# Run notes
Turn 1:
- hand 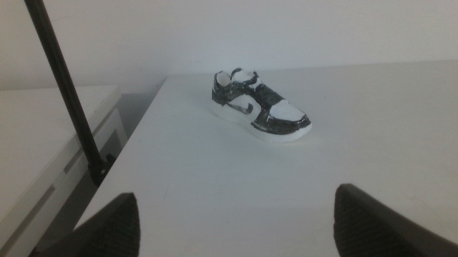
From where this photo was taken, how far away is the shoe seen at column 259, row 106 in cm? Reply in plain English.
The scene depth at the shoe seen at column 259, row 106 is 42.3cm.
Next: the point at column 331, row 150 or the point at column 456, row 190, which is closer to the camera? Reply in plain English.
Checking the point at column 331, row 150 against the point at column 456, row 190, the one with less depth is the point at column 456, row 190.
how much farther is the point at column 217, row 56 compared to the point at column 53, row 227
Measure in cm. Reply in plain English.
Subtracting the depth of the point at column 53, row 227 from that of the point at column 217, row 56 gives 19.4cm.
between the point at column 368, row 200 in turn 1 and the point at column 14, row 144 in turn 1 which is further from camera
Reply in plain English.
From the camera's viewpoint, the farther of the point at column 368, row 200 in turn 1 and the point at column 14, row 144 in turn 1 is the point at column 14, row 144 in turn 1.
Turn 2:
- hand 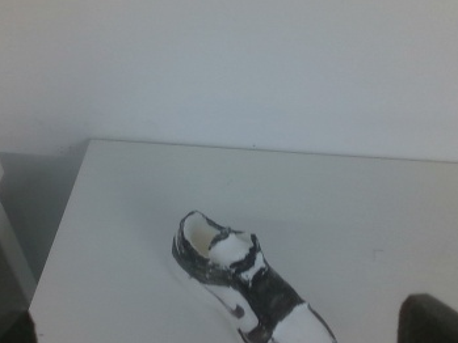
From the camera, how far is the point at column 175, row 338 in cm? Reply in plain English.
The z-distance from the camera to the point at column 175, row 338 is 47.5cm.
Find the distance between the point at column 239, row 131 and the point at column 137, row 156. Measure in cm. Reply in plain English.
The Euclidean distance from the point at column 239, row 131 to the point at column 137, row 156 measures 11.3cm.
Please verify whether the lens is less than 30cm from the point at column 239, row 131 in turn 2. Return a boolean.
false
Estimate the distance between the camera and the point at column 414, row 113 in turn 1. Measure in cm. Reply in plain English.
Measured from the camera, the point at column 414, row 113 in turn 1 is 45.5cm away.
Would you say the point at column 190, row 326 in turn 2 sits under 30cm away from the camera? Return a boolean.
false
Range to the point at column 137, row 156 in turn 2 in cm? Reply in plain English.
Along the camera's viewing axis, the point at column 137, row 156 in turn 2 is 63.4cm out.
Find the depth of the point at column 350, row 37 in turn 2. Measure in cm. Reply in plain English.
The depth of the point at column 350, row 37 in turn 2 is 53.4cm.
